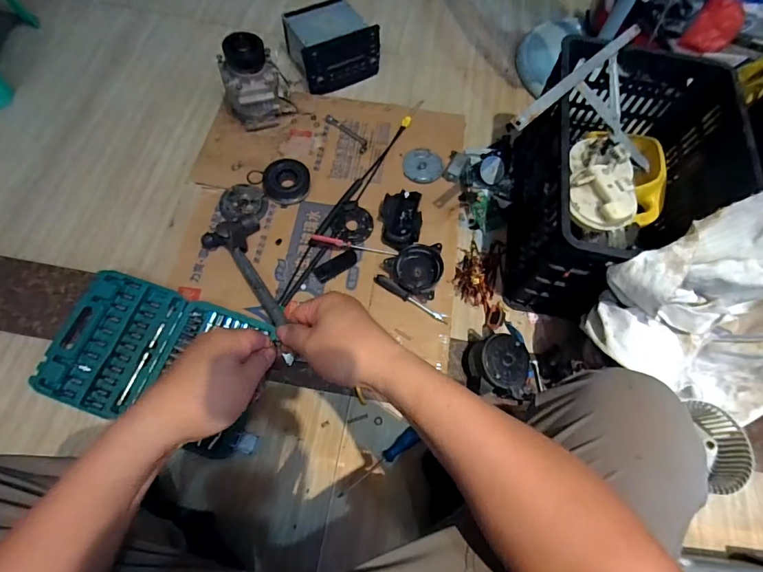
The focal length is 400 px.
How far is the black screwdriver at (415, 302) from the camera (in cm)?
82.6
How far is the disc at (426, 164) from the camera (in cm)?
99.0
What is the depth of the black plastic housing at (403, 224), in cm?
87.9
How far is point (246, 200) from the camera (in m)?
0.914
